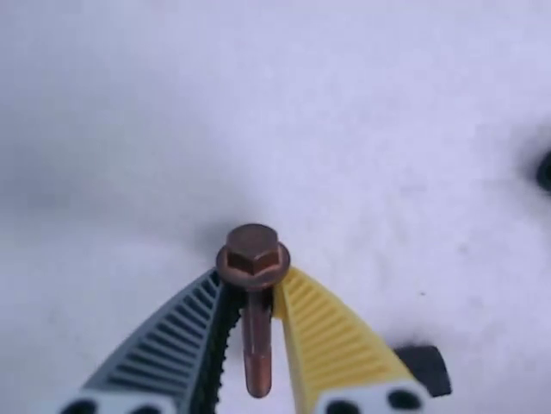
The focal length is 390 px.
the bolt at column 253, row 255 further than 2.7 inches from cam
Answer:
Yes
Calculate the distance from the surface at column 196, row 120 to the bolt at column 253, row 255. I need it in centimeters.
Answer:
Approx. 4.4 centimeters
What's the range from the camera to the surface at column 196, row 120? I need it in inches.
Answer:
Approx. 4.5 inches
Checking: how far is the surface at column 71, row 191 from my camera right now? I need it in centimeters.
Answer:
Approx. 12.4 centimeters
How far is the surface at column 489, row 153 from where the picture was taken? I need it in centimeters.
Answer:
Approx. 12.0 centimeters
